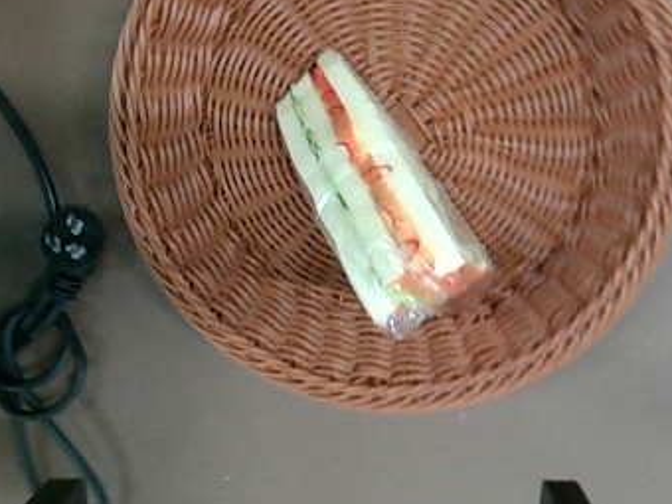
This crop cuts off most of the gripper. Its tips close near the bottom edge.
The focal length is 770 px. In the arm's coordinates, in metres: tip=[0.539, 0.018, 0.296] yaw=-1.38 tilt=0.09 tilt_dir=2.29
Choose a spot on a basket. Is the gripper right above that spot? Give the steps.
Basket: pixel (497, 6)
Going straight down, the gripper lands at: (378, 282)
Error right in the image ~ 0.056 m
Error up in the image ~ 0.123 m
Image right, in the arm's axes = (cos(yaw), sin(yaw)) = (cos(-1.38), sin(-1.38)) = (0.190, -0.982)
Image up, in the arm's axes = (-sin(yaw), cos(yaw)) = (0.982, 0.190)
Move = error right * image right + error up * image up = 0.056 * (0.190, -0.982) + 0.123 * (0.982, 0.190) = (0.131, -0.032) m
Target = tip + move = (0.539, 0.018) + (0.131, -0.032) = (0.670, -0.014) m
Length of the move = sqrt(0.131**2 + (-0.032)**2) = 0.135 m
Lined up (within 0.02 m)? 0.135 >= 0.02, so no
